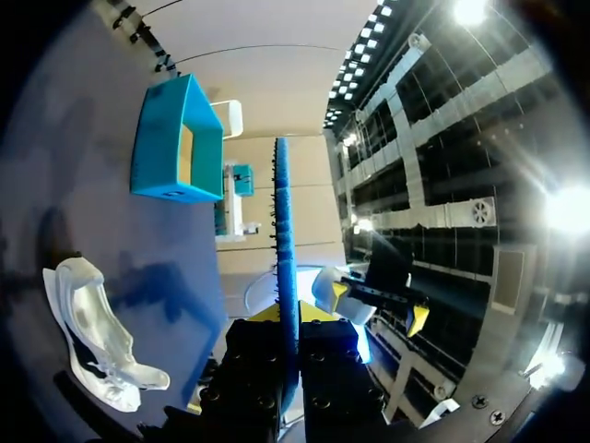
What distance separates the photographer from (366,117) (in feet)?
16.68

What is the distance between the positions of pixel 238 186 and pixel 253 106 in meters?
1.24

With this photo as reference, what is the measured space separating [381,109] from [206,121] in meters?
5.58

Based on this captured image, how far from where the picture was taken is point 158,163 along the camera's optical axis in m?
0.33

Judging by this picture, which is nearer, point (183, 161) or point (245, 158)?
point (183, 161)

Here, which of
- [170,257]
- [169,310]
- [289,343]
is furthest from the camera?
[170,257]

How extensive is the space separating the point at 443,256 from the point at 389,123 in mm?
3650

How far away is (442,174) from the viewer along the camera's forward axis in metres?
3.09

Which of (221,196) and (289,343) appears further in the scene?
(221,196)

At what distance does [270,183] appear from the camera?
2519 millimetres

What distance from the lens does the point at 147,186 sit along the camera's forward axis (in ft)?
1.08

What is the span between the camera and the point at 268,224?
7.834 ft

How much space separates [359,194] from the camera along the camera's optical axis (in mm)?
6135

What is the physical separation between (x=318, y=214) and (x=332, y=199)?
0.940 ft

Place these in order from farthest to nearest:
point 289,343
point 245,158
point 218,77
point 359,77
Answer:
point 359,77 > point 245,158 > point 218,77 > point 289,343

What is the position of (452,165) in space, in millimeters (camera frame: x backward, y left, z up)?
(-2805, -3200, 1222)

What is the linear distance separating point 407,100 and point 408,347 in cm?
635.9

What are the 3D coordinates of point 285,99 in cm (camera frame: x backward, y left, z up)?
(-211.9, 9.9, 163.1)

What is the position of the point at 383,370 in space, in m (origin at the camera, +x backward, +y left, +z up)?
(-4.223, -2.751, -4.357)

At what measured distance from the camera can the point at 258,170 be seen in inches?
100.19

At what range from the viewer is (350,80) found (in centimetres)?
440.3

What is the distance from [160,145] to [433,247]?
15.986ft

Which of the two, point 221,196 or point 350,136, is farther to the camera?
point 350,136
